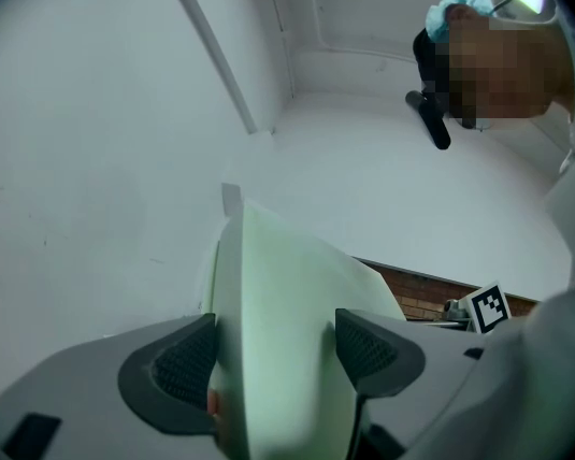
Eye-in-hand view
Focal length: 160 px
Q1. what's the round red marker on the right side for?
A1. The marker on the right is actually a square black-and-white one that looks like a fiducial tag, probably used for tracking or localization.

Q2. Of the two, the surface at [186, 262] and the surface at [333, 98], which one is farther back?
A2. The surface at [333, 98].

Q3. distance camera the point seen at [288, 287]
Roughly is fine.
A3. 0.10 metres.

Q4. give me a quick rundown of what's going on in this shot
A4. A gripper with dark textured finger pads has a pale green, sheet-like item between its fingers, in front of plain white walls. A person with a blurred face is at the top right, and a black-and-white square marker sits on the right near a patch of brick. The view appears tilted and looks upward.

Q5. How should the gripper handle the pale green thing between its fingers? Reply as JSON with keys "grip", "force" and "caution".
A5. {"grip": "keep it pinched between the two dark textured finger pads", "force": "light to moderate, since it looks thin and flexible", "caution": "move slowly and avoid creasing it or letting it slip"}

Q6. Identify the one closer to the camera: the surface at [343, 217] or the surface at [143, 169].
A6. The surface at [143, 169].

